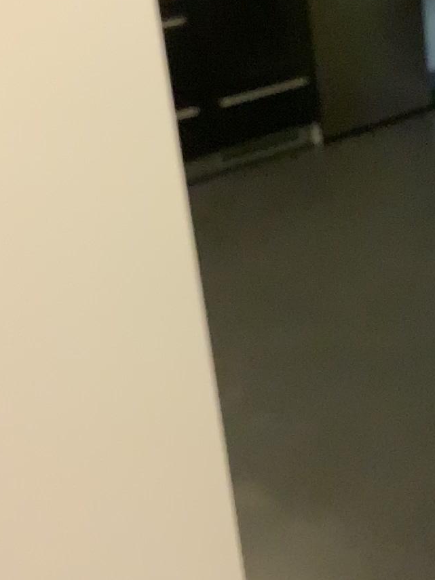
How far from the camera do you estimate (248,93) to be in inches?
185

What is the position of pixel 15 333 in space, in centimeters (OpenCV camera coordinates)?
(-23, 5, 126)

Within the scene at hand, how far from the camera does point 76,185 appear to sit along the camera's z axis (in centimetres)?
129

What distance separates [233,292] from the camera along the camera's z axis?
3597mm

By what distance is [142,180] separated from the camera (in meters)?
1.36

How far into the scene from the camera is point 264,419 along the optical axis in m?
2.83

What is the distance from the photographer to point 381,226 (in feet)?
13.1

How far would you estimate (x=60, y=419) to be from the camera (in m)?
1.34

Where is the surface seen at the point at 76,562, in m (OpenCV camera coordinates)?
(-0.17, 0.33, 1.39)

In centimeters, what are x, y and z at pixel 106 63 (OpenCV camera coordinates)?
(-13, -27, 129)

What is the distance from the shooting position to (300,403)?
287 cm

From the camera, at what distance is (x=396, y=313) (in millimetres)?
3305
